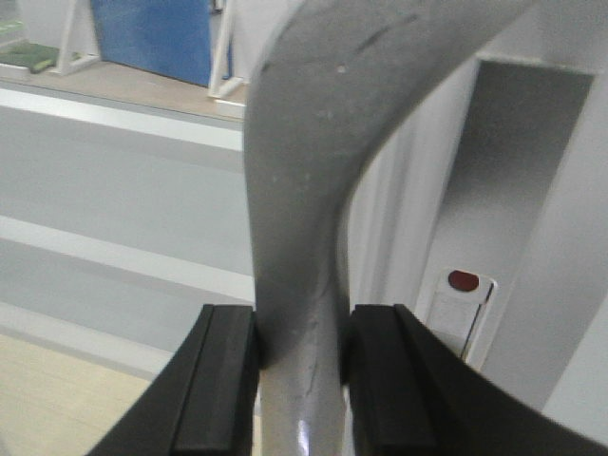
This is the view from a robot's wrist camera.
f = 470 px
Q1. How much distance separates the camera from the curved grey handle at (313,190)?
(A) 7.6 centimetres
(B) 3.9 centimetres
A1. (A)

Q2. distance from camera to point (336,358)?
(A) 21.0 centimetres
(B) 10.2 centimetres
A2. (B)

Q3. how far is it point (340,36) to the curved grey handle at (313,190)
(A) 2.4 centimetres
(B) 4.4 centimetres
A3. (A)

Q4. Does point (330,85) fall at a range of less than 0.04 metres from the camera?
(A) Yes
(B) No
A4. (B)

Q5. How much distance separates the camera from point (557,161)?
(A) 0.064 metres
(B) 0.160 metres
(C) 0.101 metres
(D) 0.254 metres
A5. (B)

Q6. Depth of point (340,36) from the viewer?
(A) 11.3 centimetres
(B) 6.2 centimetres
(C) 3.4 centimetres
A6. (B)

